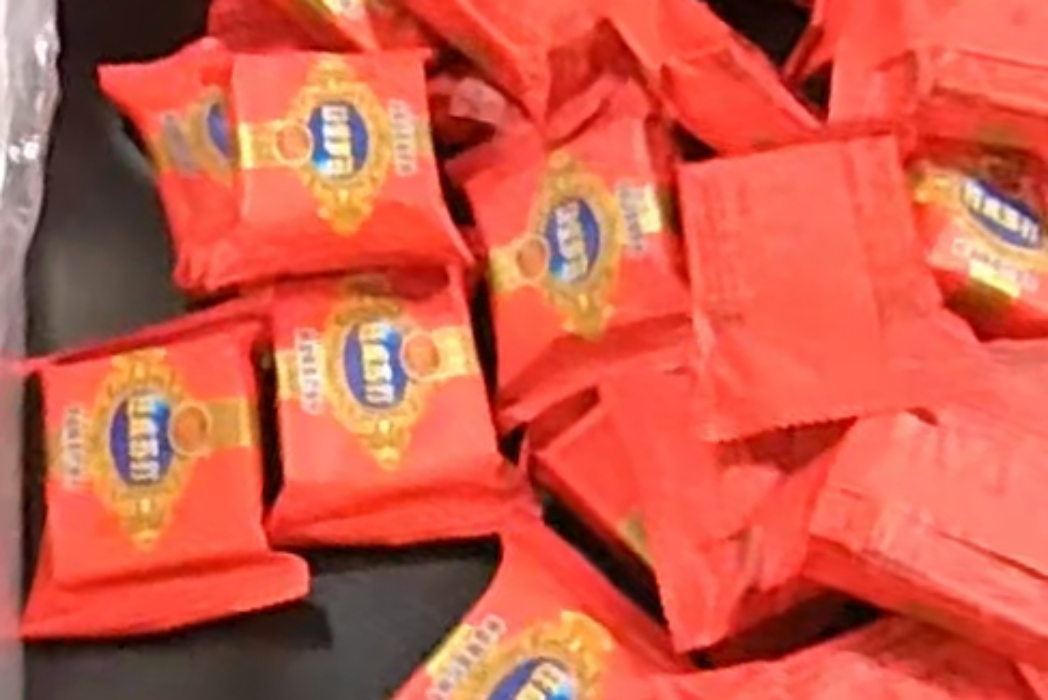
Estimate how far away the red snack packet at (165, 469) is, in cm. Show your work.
Endpoints: (171, 321), (169, 630)
Actual size ≈ 8.2 cm
Size in pixels = √((171 − 169)² + (630 − 321)²) = 309 px
Focal length ≈ 1540 px
Depth = focal length × actual size / size in pixels = 1540 × 8.2 / 309 = 40.9 cm
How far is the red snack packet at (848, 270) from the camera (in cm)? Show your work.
Endpoints: (699, 397), (982, 347)
Actual size ≈ 7.1 cm
Size in pixels = √((982 − 699)² + (397 − 347)²) = 287 px
Depth = focal length × actual size / size in pixels = 1540 × 7.1 / 287 = 38.1 cm
